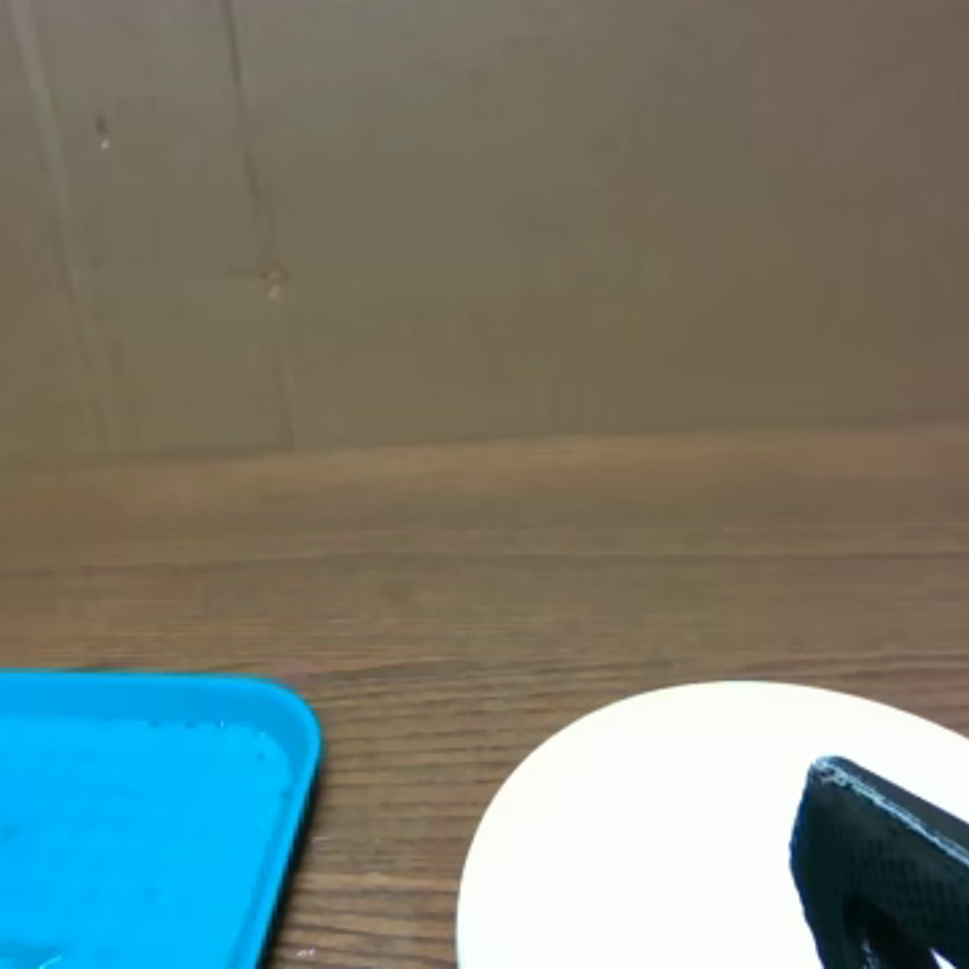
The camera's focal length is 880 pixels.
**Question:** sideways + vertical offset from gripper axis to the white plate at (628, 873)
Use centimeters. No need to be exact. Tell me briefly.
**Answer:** It's 9 centimeters to the right and 17 centimeters down.

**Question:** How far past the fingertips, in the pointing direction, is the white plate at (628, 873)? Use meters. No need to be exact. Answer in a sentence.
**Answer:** The gripper's remaining advance to be level with the white plate at (628, 873) is 0.14 meters.

